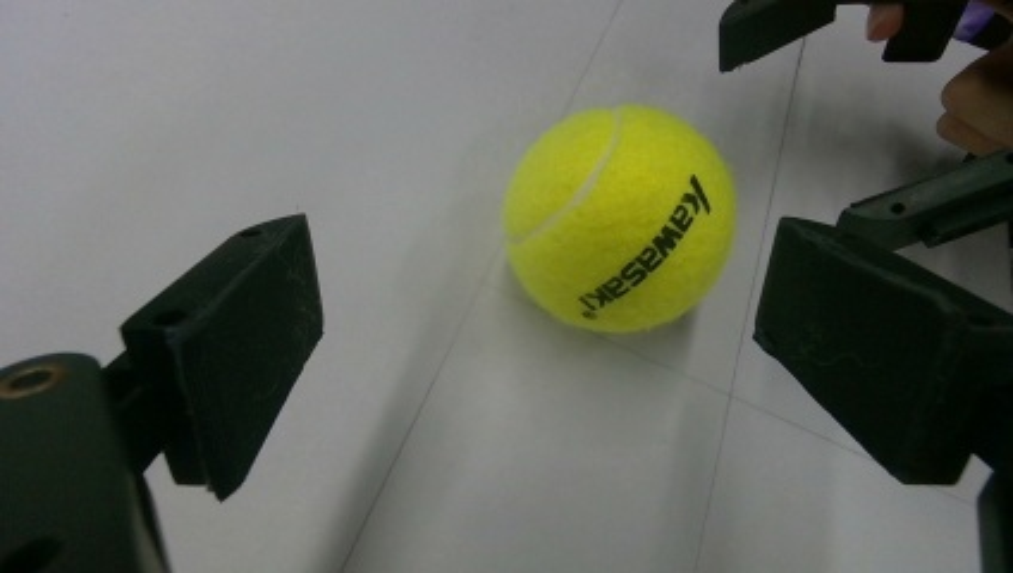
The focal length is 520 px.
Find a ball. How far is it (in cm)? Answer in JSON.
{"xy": [619, 218], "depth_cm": 12.5}
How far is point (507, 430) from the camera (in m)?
0.16
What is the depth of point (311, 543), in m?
0.13
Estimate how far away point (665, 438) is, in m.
0.16
